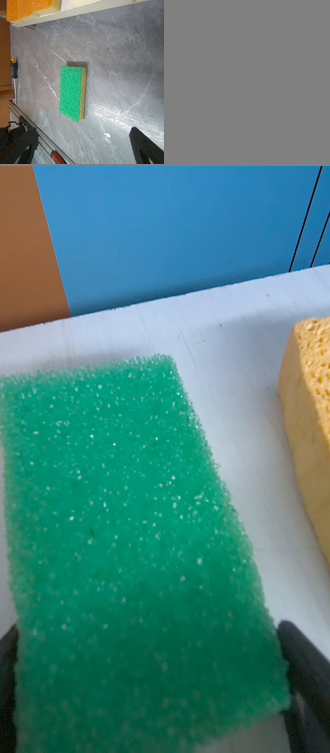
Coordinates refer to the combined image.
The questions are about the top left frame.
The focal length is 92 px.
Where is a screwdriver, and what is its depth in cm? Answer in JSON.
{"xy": [13, 68], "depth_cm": 47.5}
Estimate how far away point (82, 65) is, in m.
0.213
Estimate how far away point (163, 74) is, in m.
0.125
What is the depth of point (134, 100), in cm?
14.9
